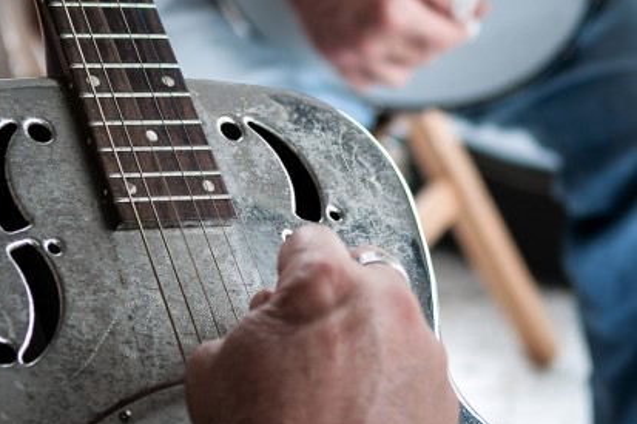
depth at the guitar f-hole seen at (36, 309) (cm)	89.6
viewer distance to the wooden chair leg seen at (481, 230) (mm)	1998
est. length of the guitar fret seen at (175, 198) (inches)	2.0
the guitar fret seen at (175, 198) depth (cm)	94.7
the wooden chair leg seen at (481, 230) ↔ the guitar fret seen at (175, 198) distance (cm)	108.4
